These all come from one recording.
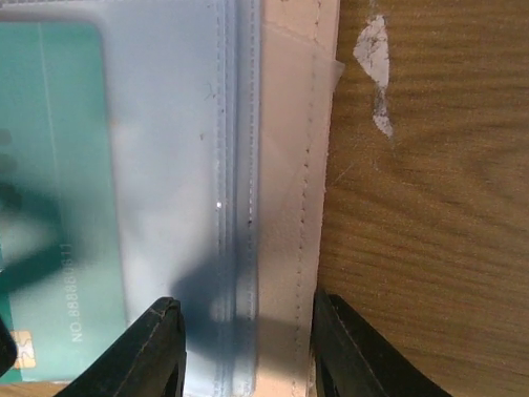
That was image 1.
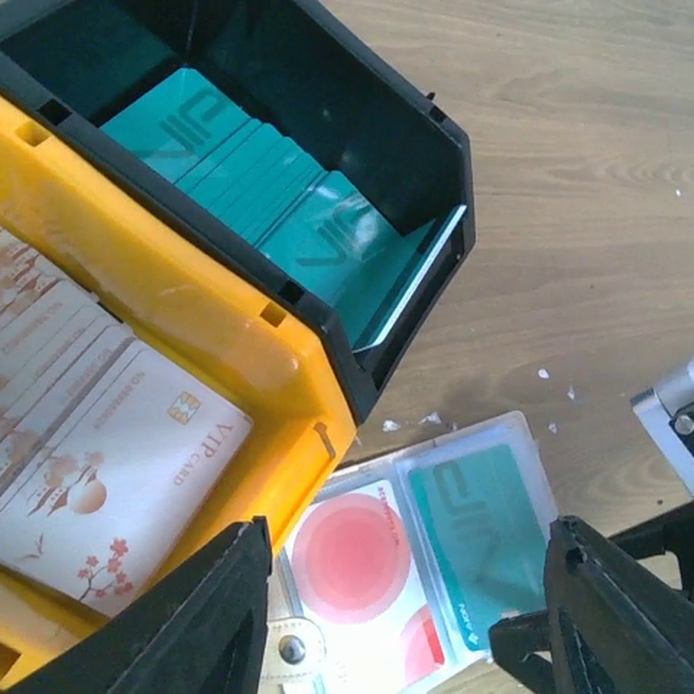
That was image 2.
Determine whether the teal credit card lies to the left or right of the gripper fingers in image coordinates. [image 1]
left
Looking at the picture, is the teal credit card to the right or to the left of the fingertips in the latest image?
right
